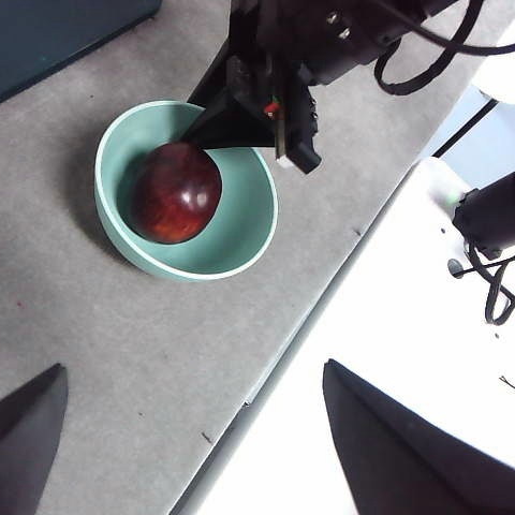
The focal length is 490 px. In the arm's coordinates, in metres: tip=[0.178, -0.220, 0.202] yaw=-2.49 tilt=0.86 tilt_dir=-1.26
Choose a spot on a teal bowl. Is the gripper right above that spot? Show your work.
Teal bowl: pixel (241, 231)
Spot straight below the gripper: (86, 437)
Gap right in the image ≈ 0.085 m
Gap up in the image ≈ 0.129 m
Image right, in the arm's axes = (cos(yaw), sin(yaw)) = (cos(-2.49), sin(-2.49)) = (-0.795, -0.606)
Image up, in the arm's axes = (-sin(yaw), cos(yaw)) = (0.606, -0.795)
Move = gap right * image right + gap up * image up = 0.085 * (-0.795, -0.606) + 0.129 * (0.606, -0.795) = (0.011, -0.154) m
Goal = tip + move = (0.178, -0.220) + (0.011, -0.154) = (0.189, -0.374) m
Distance to move = sqrt(0.011^2 + (-0.154)^2) = 0.154 m
Lined up (within 0.02 m)? 0.154 >= 0.02, so no
